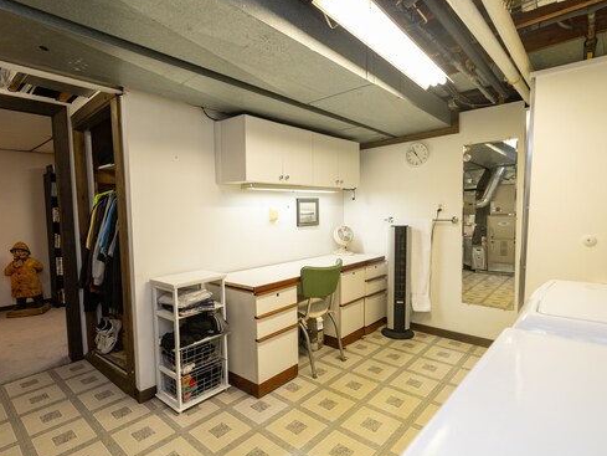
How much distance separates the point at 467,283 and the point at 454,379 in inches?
45.2

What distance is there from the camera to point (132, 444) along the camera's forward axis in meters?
1.93

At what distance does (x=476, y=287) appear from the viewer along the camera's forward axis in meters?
3.53

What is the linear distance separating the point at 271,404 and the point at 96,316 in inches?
76.7

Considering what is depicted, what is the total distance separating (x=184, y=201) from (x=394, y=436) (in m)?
2.25

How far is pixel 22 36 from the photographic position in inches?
58.7

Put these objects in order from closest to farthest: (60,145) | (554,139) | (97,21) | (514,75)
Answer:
1. (97,21)
2. (554,139)
3. (514,75)
4. (60,145)

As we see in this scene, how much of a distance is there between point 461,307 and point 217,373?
2.62 metres

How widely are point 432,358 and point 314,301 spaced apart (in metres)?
1.26

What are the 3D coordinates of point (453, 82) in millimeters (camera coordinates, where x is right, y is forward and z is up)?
(1271, 2921, 1234)

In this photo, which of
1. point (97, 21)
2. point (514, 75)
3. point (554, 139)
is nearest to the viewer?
point (97, 21)

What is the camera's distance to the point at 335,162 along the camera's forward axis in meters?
3.71

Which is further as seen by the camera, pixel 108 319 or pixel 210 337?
pixel 108 319

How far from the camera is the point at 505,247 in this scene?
3.29m

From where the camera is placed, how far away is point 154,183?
96.5 inches

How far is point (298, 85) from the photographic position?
223cm

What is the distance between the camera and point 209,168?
283cm

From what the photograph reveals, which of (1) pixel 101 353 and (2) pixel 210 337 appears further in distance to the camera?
(1) pixel 101 353

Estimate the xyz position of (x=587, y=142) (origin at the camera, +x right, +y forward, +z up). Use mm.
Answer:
(1428, 1747, 428)

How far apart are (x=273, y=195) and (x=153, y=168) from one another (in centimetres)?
131

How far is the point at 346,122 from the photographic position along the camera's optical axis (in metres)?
3.29

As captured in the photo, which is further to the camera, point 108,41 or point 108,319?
point 108,319

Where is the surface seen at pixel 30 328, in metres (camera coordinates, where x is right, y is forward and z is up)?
(-3.40, 3.89, -1.25)
